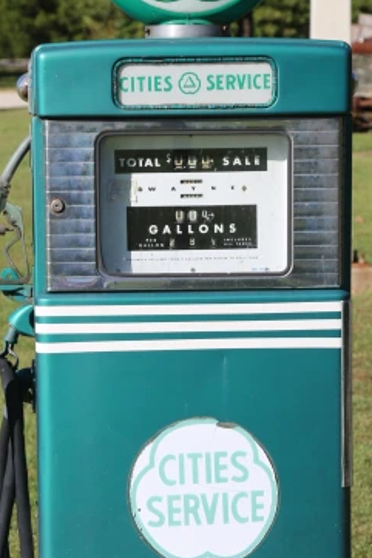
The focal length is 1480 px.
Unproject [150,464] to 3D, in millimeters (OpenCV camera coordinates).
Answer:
(-73, 383, 3032)

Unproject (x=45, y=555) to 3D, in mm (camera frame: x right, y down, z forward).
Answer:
(-291, 575, 3046)

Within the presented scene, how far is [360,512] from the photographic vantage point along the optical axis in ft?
17.8

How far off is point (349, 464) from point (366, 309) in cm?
589

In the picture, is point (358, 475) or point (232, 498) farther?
point (358, 475)

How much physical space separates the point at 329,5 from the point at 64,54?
5.88m

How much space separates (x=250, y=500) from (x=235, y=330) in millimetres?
356

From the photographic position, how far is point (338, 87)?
2986 millimetres

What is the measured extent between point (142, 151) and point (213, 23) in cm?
38

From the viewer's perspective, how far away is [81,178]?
2968 mm

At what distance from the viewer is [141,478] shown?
9.95 ft

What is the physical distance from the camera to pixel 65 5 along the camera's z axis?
148 feet

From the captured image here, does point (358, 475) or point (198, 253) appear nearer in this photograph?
point (198, 253)

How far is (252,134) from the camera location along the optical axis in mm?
2999

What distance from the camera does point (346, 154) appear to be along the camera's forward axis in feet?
10.00

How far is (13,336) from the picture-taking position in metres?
3.31

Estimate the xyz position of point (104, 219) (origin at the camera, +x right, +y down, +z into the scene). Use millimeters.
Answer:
(-166, -120, 3003)

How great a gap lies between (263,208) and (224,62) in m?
0.31

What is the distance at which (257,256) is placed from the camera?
119 inches

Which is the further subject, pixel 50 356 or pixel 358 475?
pixel 358 475

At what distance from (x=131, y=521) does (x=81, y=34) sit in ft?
141
